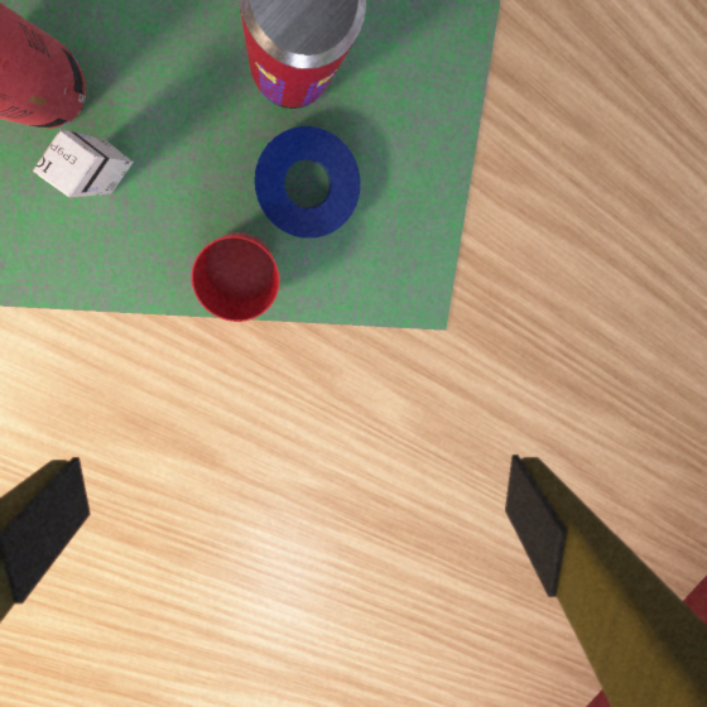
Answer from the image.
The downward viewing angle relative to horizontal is 69°.
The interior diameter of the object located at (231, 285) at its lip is 5.3 centimeters.
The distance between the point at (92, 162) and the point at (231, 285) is 12.5 centimeters.
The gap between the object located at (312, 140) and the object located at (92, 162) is 7.9 centimeters.
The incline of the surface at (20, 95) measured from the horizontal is 90°.
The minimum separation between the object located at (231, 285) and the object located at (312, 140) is 1.5 centimeters.
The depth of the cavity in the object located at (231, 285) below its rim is 4.7 centimeters.
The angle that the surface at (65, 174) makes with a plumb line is 90°.
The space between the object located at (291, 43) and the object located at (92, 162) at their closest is 9.5 centimeters.
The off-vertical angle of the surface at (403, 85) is 90°.
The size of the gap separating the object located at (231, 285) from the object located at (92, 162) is 6.8 centimeters.
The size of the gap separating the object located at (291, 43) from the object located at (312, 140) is 1.2 centimeters.
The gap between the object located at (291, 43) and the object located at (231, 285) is 8.5 centimeters.
